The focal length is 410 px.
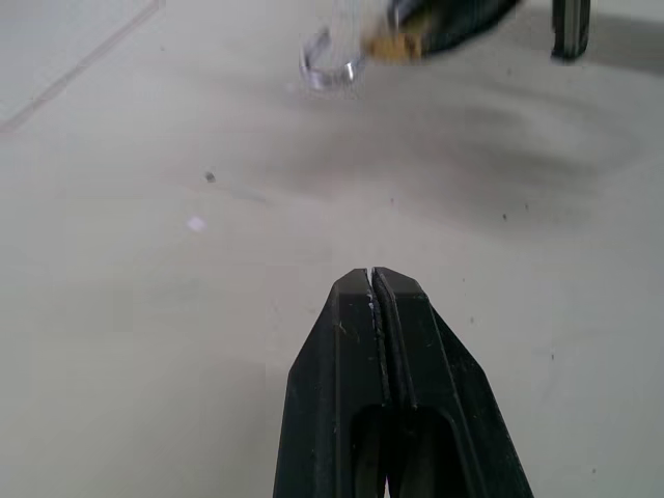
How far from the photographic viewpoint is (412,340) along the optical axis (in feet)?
0.219

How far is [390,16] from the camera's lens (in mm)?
144

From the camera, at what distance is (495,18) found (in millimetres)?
143

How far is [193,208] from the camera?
0.154 m

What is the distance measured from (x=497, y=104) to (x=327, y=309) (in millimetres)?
172

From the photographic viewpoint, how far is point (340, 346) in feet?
0.216

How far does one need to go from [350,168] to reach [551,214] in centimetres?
8.6

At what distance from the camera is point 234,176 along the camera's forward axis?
0.539ft

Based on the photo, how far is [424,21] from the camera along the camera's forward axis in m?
0.138

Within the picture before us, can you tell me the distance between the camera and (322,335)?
7.0 centimetres

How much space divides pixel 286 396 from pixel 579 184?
17.2 centimetres

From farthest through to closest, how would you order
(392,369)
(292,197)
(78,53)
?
(78,53), (292,197), (392,369)

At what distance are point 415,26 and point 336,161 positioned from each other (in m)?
0.059

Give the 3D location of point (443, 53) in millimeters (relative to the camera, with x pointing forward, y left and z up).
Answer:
(145, -40, 71)

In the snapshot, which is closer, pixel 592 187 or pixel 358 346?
pixel 358 346

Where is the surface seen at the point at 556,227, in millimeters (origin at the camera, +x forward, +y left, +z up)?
(165, -91, 9)

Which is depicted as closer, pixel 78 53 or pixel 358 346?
pixel 358 346

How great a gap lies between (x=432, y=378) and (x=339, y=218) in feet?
0.335

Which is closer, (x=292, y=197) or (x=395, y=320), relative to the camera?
(x=395, y=320)

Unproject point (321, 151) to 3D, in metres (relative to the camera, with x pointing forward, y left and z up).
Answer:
(0.176, 0.005, 0.043)

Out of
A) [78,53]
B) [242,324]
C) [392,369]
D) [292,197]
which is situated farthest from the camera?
[78,53]

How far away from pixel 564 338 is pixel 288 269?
9.8 cm

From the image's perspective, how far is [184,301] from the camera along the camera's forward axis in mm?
133
